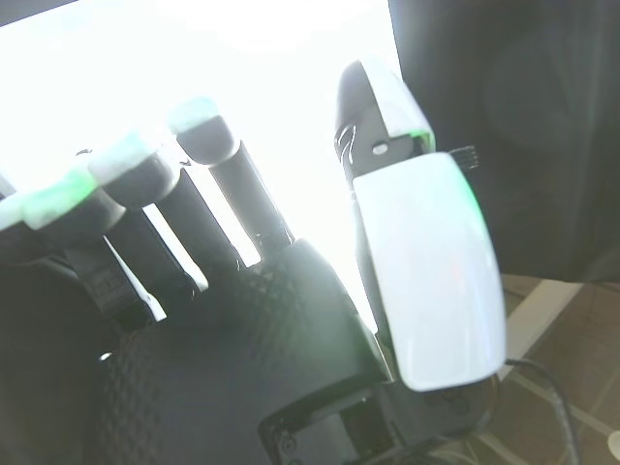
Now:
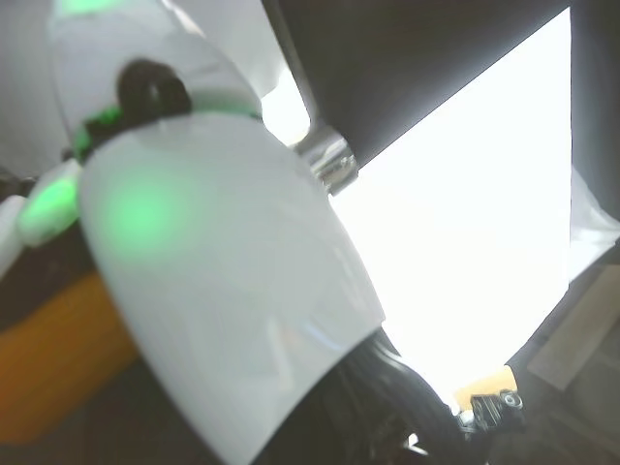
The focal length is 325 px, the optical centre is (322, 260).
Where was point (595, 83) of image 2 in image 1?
[437, 82]
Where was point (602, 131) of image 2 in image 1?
[453, 127]
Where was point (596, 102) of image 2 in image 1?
[442, 99]
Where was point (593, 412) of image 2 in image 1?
[512, 432]
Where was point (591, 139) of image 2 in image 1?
[447, 133]
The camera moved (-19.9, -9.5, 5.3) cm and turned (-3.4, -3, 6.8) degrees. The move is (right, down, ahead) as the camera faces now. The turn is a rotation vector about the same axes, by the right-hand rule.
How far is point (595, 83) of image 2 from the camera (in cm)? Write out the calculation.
Same point in image 1: (437, 82)
Lens distortion: too large to triangulate
Estimated depth ≈ 42.5 cm
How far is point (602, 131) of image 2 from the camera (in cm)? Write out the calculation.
Same point in image 1: (453, 127)
Lens distortion: too large to triangulate
Estimated depth ≈ 47.3 cm
